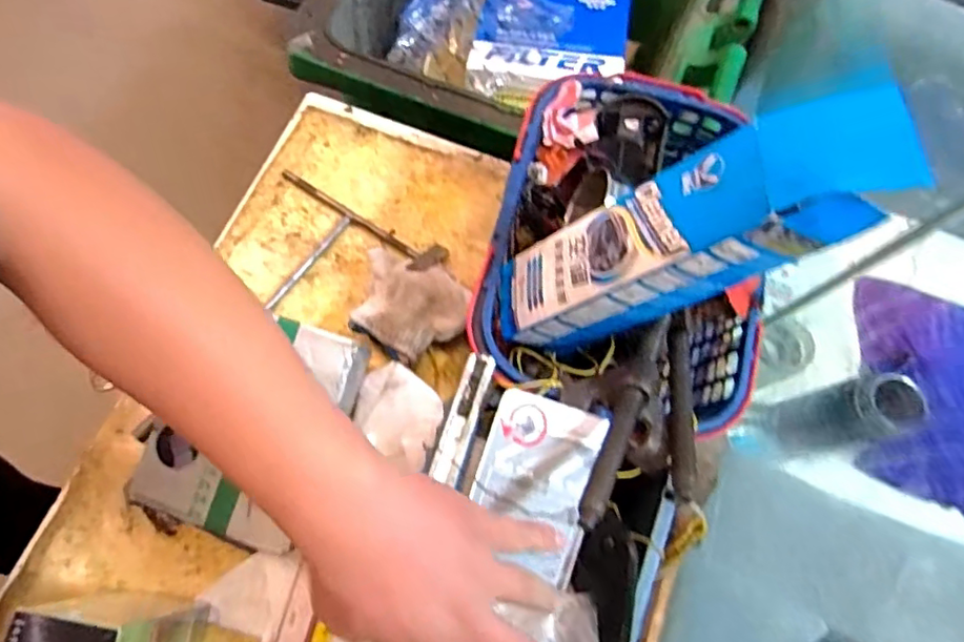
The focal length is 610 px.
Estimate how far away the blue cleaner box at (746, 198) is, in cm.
43.1
